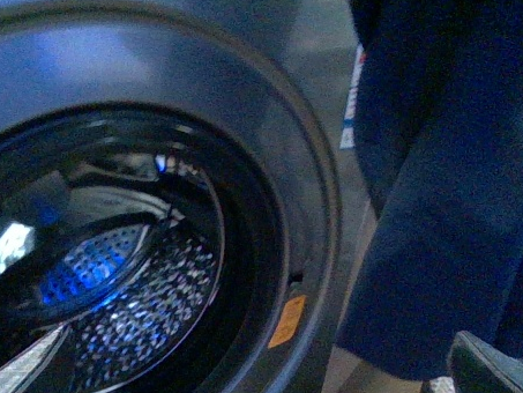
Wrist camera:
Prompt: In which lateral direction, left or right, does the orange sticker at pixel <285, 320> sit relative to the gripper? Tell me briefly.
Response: Easy: right.

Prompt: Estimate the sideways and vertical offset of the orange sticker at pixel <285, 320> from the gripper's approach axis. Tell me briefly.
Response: It's 7.3 cm to the right and 26.7 cm down.

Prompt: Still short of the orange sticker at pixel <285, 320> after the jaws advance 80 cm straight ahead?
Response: no

